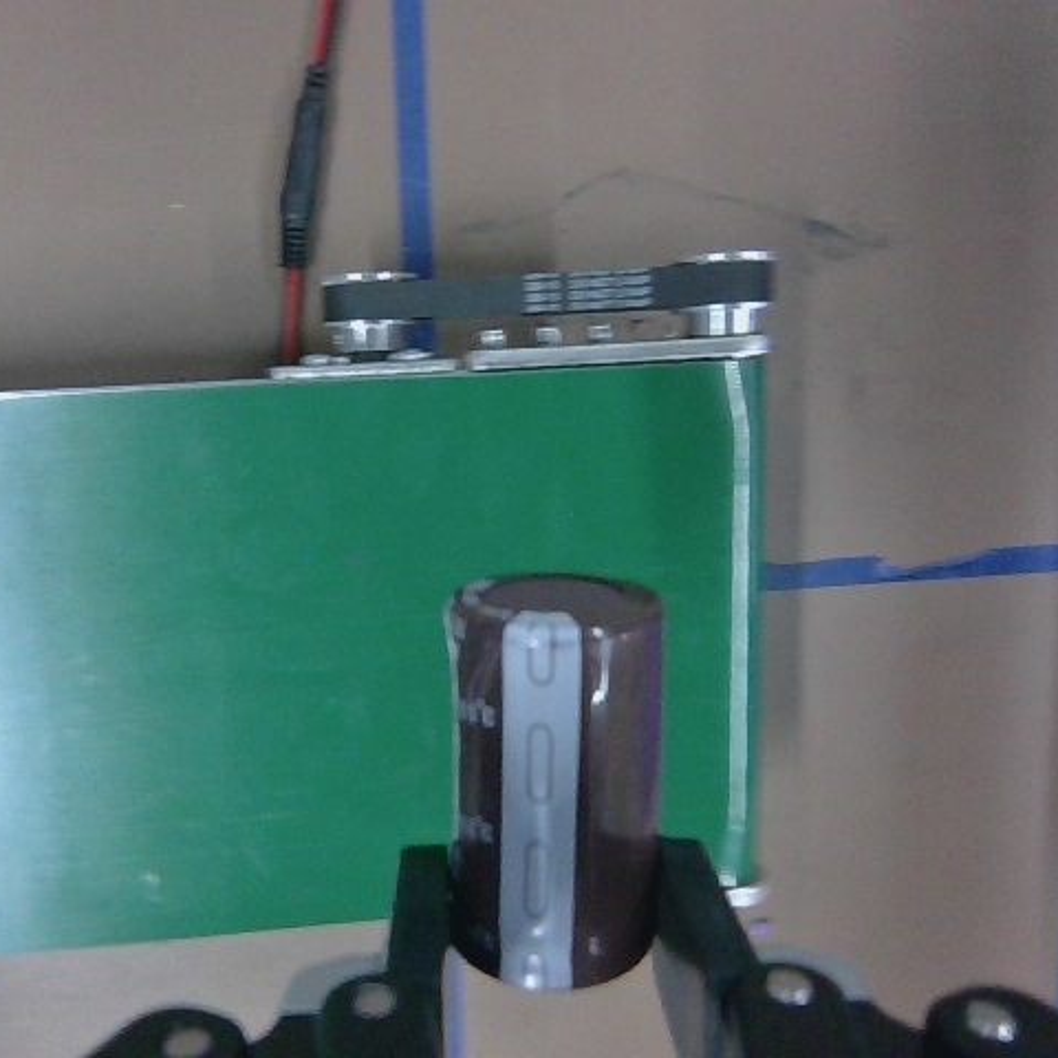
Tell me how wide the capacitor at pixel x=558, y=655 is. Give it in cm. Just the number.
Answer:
2.8
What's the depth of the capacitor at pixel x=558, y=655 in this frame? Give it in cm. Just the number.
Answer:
13.2
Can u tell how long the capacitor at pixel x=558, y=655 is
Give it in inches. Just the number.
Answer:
2.2
